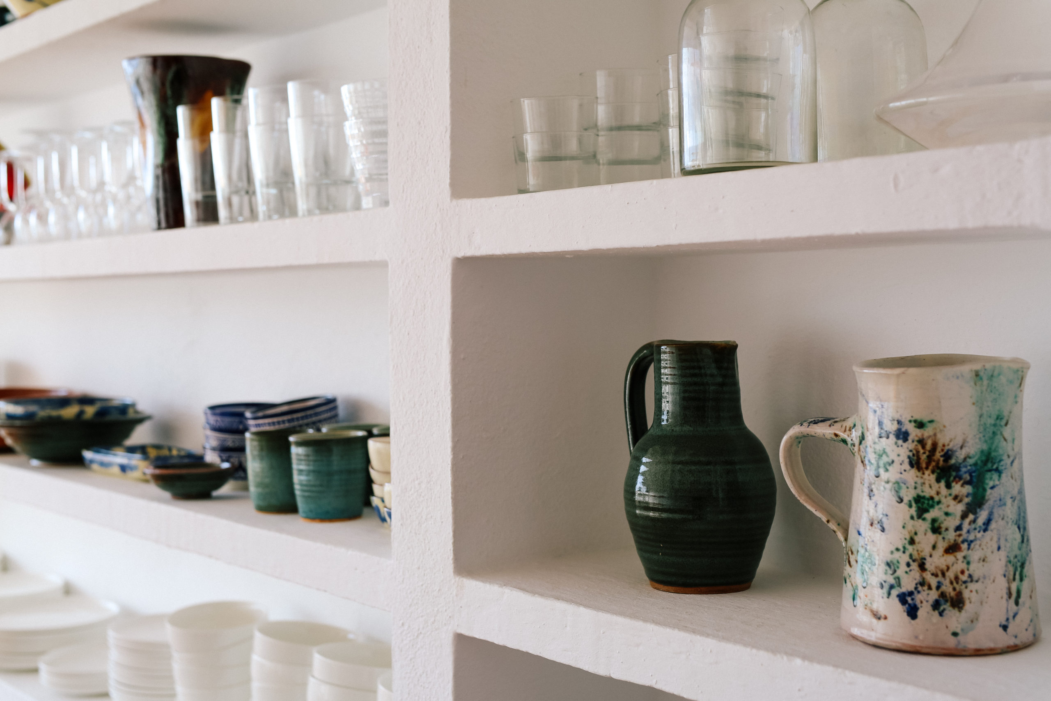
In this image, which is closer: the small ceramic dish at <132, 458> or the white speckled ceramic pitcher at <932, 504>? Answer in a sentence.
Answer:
From the camera's viewpoint, the closer of the small ceramic dish at <132, 458> and the white speckled ceramic pitcher at <932, 504> is the white speckled ceramic pitcher.
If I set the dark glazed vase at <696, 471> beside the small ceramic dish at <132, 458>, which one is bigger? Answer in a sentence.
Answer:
Between the dark glazed vase at <696, 471> and the small ceramic dish at <132, 458>, the one that would be longer end to end is the dark glazed vase.
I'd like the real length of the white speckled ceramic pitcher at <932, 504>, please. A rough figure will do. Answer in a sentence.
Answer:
At full length, the white speckled ceramic pitcher at <932, 504> measures close to 0.2m.
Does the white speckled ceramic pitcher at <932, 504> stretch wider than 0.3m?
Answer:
no
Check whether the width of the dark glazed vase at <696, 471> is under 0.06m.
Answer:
no
